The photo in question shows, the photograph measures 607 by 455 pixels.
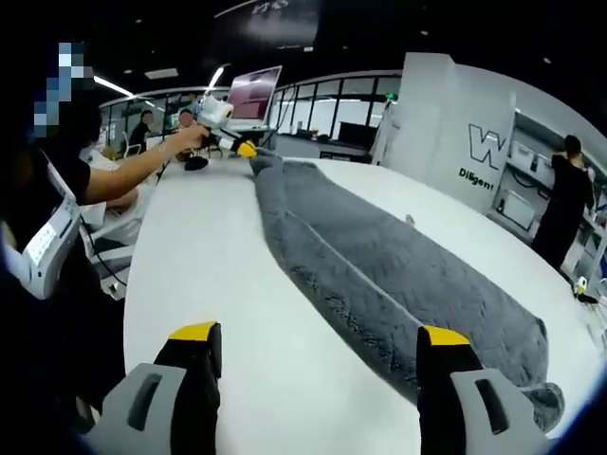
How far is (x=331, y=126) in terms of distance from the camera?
4.255m

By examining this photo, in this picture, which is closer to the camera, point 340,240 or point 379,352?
point 379,352

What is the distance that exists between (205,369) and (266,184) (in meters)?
0.373

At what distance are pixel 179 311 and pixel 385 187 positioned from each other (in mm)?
678

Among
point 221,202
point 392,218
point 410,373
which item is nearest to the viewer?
point 410,373

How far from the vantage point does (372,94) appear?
3188mm

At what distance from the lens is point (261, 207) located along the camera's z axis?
1.086 feet

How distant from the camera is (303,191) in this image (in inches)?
16.98

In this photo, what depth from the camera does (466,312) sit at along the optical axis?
0.172 meters

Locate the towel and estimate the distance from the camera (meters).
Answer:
(379,275), 0.216 meters

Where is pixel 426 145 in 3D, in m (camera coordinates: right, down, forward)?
(1.517, -1.229, 2.202)

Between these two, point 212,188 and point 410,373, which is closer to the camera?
point 410,373

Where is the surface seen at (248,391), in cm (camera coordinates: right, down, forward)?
(-4.2, 9.8, 9.4)

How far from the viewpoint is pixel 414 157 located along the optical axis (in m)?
2.367

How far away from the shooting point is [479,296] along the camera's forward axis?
19.7 cm

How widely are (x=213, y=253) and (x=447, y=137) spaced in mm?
2864

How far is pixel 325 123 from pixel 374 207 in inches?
189.17

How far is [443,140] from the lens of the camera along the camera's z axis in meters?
2.012
